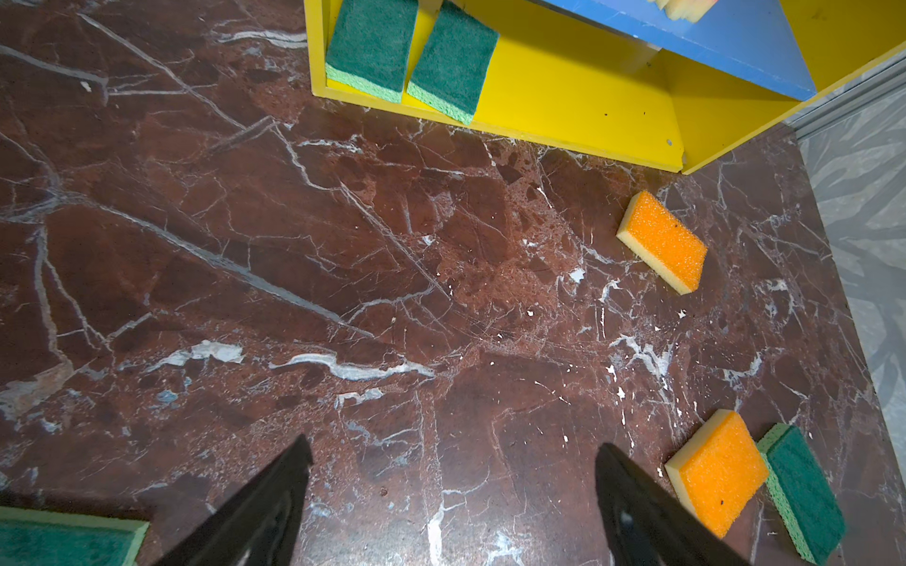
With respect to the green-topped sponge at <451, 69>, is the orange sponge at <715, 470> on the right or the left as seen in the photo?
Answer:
right
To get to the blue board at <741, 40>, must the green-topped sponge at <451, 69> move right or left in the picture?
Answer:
right
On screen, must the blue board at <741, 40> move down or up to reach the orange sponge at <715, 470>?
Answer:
down
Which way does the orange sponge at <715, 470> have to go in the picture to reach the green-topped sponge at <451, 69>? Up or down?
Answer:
up
